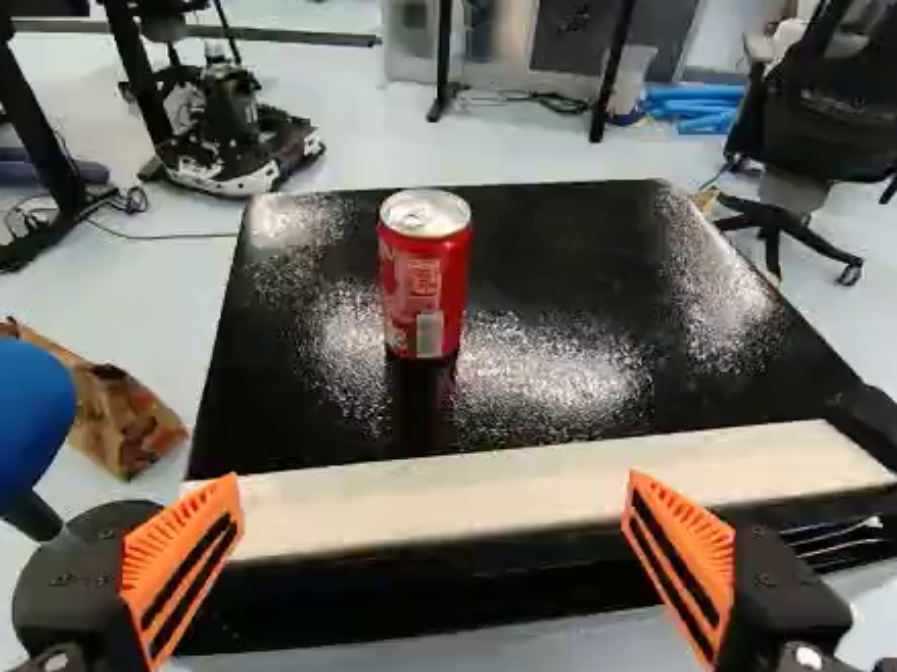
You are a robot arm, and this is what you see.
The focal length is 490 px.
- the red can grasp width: 5 centimetres
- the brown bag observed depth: 105 centimetres
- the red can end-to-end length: 11 centimetres
